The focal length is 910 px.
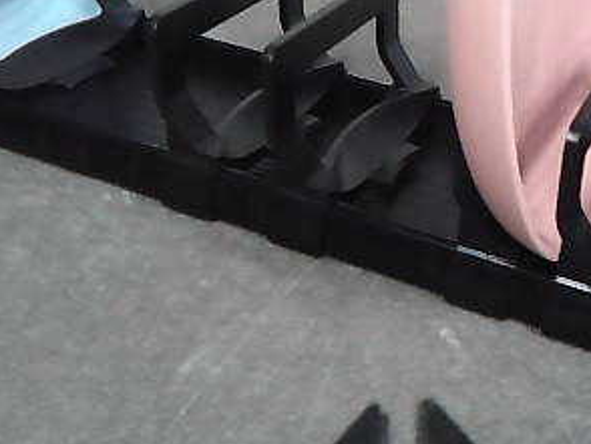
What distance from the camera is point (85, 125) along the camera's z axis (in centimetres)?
38.7

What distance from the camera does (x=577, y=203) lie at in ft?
0.95

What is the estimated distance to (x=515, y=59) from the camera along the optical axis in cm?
33.7

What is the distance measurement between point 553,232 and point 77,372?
0.525 ft

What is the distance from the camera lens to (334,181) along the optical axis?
348 millimetres

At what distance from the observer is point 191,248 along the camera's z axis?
13.94 inches

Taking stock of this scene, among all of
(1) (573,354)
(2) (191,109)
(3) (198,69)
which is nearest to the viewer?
(1) (573,354)

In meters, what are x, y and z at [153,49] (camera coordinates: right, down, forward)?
(-0.052, -0.065, 0.348)

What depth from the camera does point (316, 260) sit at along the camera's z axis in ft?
1.14

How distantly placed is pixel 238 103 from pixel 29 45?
0.10 metres

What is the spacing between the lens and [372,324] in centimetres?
31.5

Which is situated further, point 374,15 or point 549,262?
point 374,15

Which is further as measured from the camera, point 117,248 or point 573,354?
point 117,248

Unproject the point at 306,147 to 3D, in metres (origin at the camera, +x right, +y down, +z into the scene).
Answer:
(0.004, -0.029, 0.350)

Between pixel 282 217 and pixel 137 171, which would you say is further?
pixel 137 171

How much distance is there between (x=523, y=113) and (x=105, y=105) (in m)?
0.20

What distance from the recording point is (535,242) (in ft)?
0.90

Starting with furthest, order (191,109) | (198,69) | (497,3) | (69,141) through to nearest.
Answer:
1. (198,69)
2. (69,141)
3. (191,109)
4. (497,3)

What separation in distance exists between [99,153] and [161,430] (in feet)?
0.49

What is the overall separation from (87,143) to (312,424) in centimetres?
17.1

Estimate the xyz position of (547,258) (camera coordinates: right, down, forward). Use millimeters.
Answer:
(81, 12, 287)

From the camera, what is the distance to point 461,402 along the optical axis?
0.933ft

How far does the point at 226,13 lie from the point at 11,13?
134 mm
